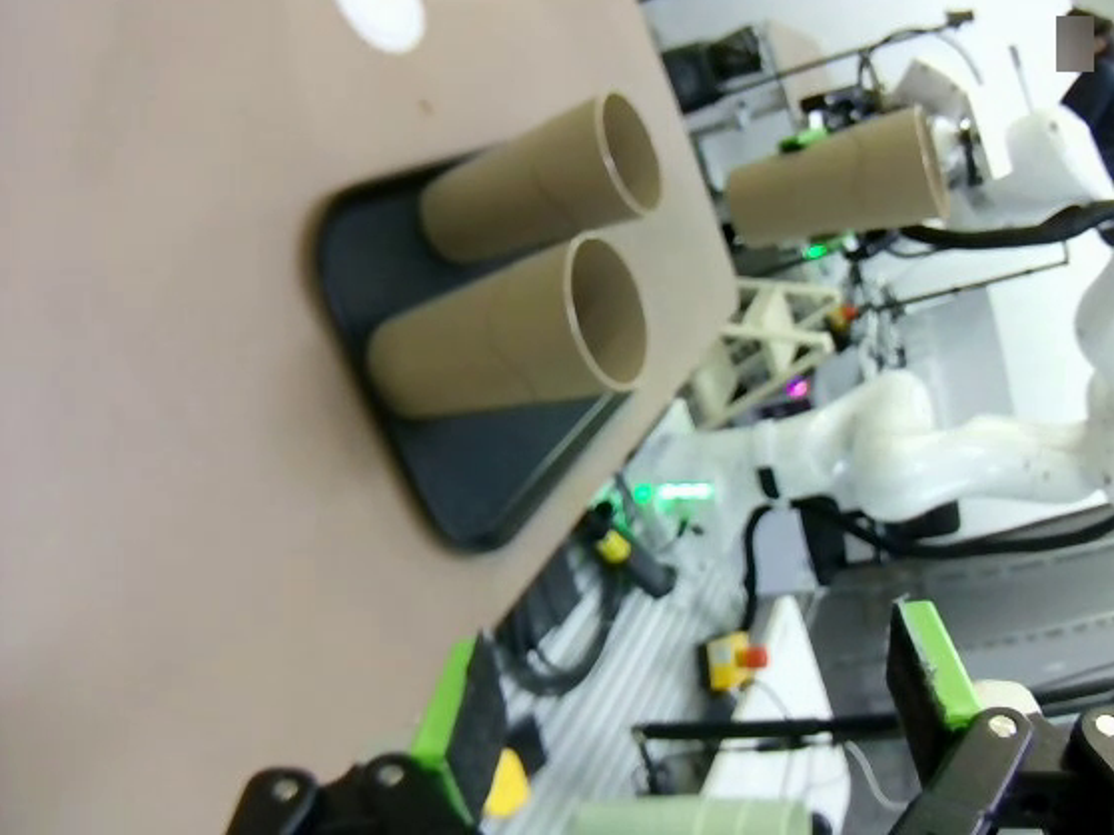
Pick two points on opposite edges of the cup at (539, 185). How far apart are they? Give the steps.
Real size: about 16.8 cm
Edges: (424, 227), (651, 145)
Size in pixels = sqrt((651 - 424)^2 + (227 - 145)^2) = 241 px
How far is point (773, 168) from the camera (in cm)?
52.5
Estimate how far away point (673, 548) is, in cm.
99.6
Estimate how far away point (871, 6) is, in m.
2.67
